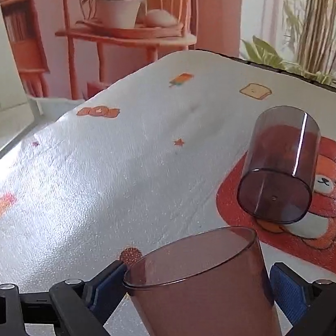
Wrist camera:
### Jaw opening for the purple cup located at (278, 171), in inches?
Approx. 2.3 inches.

### Need the farther of the purple cup located at (278, 171) and the translucent pink cup located at (202, 298) from the camera.
The purple cup.

### What's the straight distance from the translucent pink cup located at (202, 298) over to the purple cup located at (278, 171), in inches?
Approx. 5.6 inches.

